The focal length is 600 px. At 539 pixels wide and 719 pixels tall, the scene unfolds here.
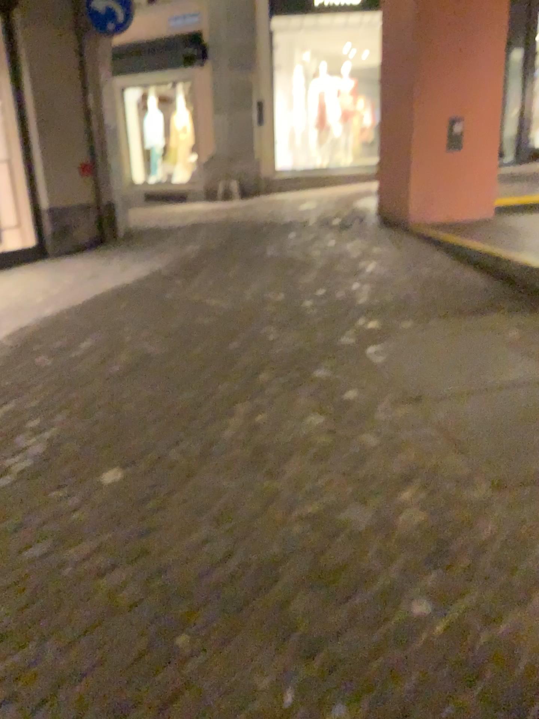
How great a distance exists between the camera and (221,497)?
2.24m

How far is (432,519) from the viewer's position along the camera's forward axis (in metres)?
2.00

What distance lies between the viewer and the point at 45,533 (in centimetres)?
212

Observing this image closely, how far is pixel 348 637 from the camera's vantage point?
5.14 feet

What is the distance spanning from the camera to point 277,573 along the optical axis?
6.00ft

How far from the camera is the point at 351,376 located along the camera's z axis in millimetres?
3143

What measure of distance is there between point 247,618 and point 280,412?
4.15 feet

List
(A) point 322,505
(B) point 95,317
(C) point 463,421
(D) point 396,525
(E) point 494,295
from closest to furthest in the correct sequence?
(D) point 396,525, (A) point 322,505, (C) point 463,421, (E) point 494,295, (B) point 95,317

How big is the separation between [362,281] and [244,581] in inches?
129

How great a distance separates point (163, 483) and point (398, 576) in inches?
39.3

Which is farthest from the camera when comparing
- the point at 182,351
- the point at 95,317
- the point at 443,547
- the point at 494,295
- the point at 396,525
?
the point at 95,317

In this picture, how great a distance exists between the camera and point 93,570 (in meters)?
1.91

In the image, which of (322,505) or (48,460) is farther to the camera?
(48,460)

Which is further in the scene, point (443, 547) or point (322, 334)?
point (322, 334)

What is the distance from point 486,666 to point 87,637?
1.04 meters

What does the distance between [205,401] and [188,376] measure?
366mm

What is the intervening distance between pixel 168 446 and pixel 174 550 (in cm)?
72

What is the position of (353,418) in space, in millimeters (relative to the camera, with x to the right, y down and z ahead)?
(384, 301, 2721)

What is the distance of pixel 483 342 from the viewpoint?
336 cm

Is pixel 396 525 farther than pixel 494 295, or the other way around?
pixel 494 295

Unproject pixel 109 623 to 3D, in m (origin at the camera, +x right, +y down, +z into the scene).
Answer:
(-0.45, 0.76, 1.70)

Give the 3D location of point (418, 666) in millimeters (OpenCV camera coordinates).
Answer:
(365, 764, 1471)

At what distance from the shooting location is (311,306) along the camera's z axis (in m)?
4.29
